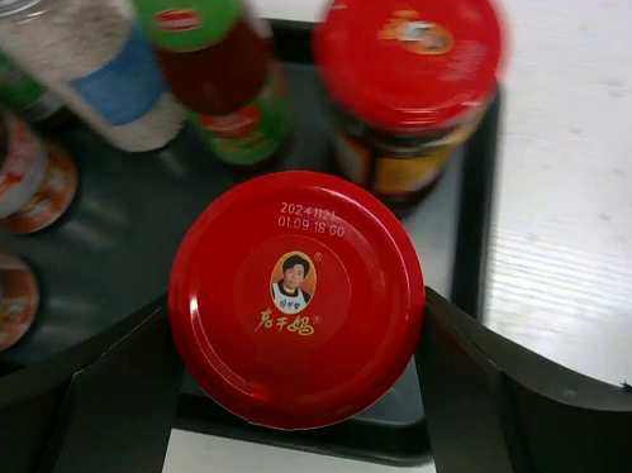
The real-world width of the red-lidded jar @ (x=295, y=295) is close to 6.4 cm.
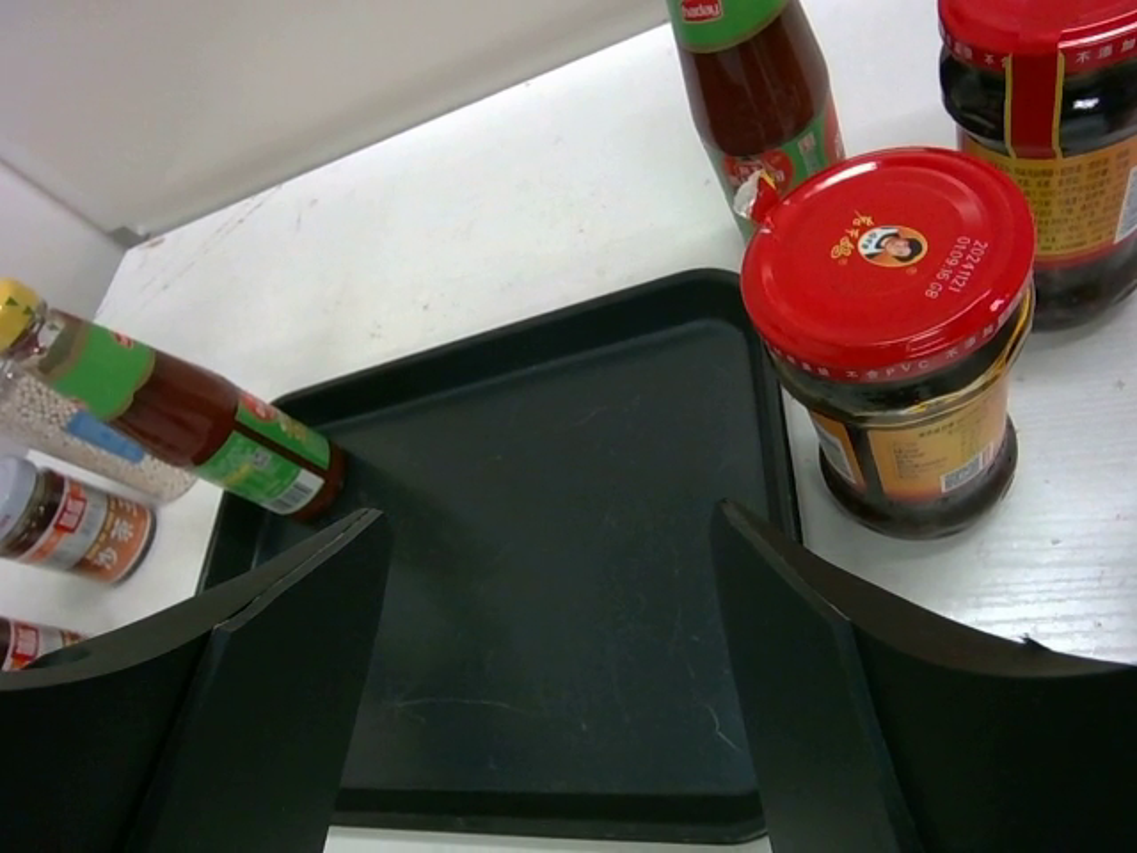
The real-world width of the red-capped jar @ (x=890, y=297) is close to 6.1 cm.
